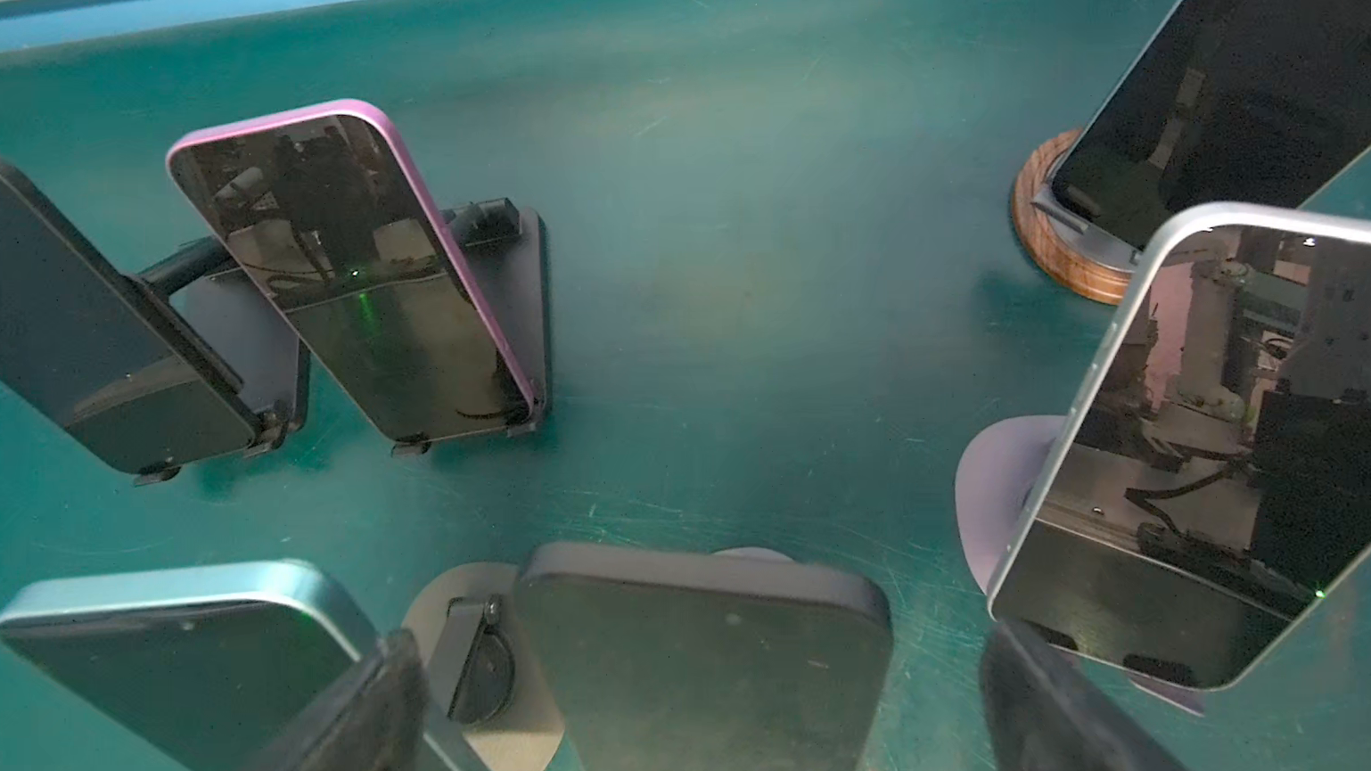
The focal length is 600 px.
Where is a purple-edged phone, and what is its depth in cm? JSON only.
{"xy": [304, 185], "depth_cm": 19.9}
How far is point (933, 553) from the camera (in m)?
0.25
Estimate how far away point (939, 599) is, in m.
0.24
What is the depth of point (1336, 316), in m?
0.13
